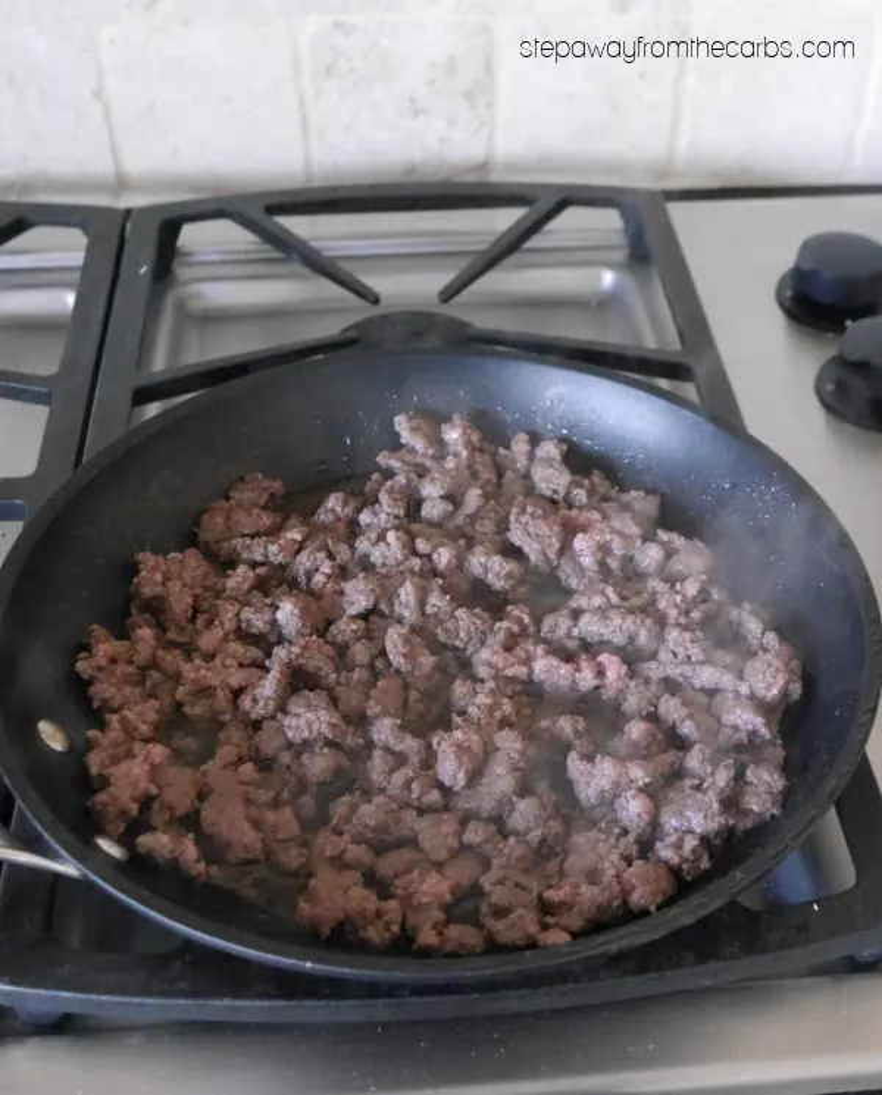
Input: If I'm looking through this camera, how far away is the browned ground beef at x=441, y=703? I need it in centimetres.
Output: 64.4
Input: From the camera, how far is the spot at pixel x=274, y=716? I need it in centimetres.
Output: 63.1
Input: I'd like the distance from the camera to the spot at pixel x=794, y=738. I need it in centimetres.
Output: 62.1
